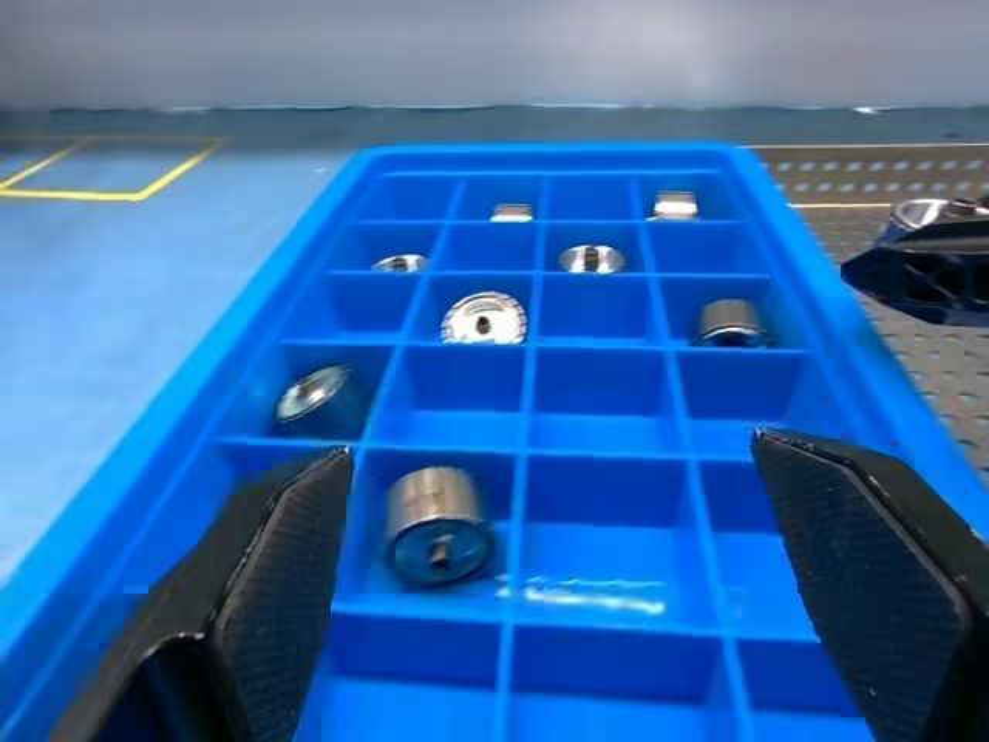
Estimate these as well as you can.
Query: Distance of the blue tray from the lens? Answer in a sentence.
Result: In this image, the depth of the blue tray is roughly 151 millimeters.
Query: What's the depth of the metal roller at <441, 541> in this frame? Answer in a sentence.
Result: Relative to the camera, the metal roller at <441, 541> sits at a depth of 190 millimeters.
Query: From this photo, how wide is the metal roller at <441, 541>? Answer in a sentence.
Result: The breadth of the metal roller at <441, 541> is about 31 millimeters.
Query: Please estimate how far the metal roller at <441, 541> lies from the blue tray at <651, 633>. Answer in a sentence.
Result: Between the metal roller at <441, 541> and the blue tray at <651, 633>, the distance is 69 millimeters.
